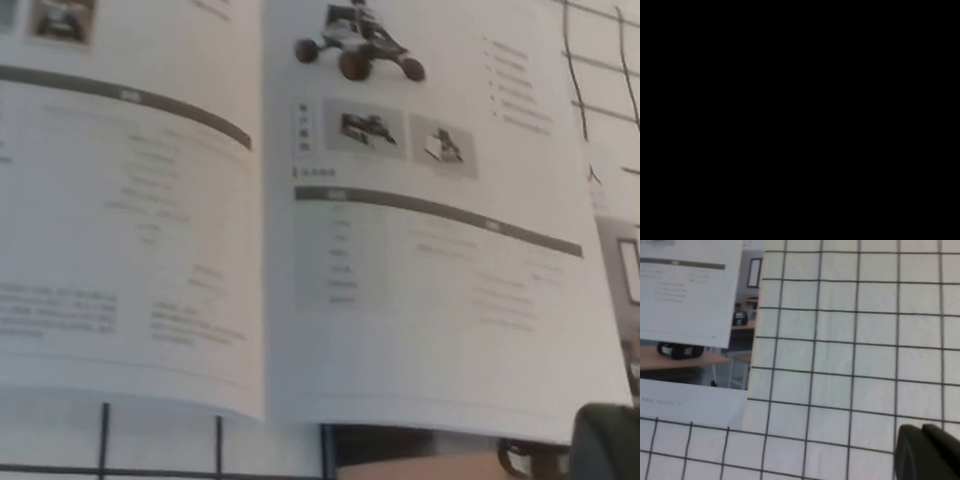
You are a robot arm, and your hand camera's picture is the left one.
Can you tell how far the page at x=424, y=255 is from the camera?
45.4 centimetres

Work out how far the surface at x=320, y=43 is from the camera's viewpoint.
49.4 centimetres

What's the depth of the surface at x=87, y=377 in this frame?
36.6 centimetres

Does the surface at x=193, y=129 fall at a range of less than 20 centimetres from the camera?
No

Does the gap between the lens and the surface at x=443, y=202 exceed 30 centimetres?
Yes

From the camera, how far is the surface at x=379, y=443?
41.8 centimetres

